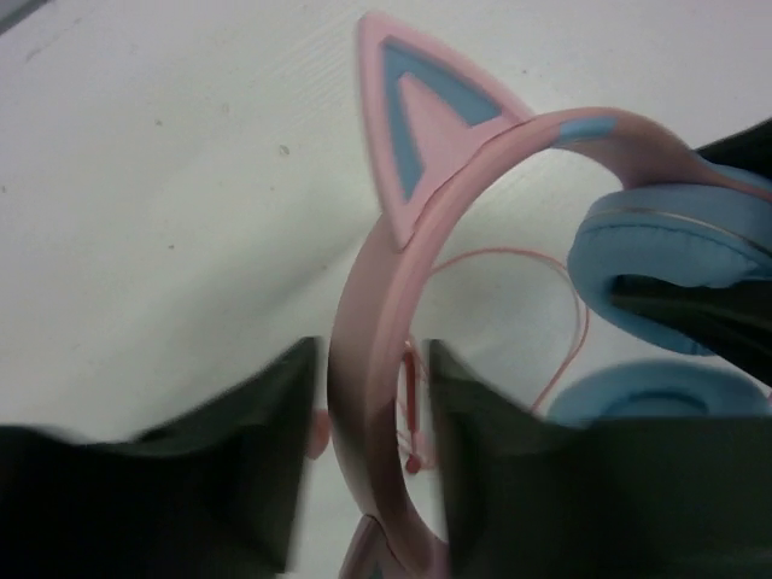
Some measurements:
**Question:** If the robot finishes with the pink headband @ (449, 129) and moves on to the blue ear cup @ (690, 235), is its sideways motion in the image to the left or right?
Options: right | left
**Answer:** right

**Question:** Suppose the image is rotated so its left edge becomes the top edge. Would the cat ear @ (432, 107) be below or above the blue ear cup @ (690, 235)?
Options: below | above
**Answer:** above

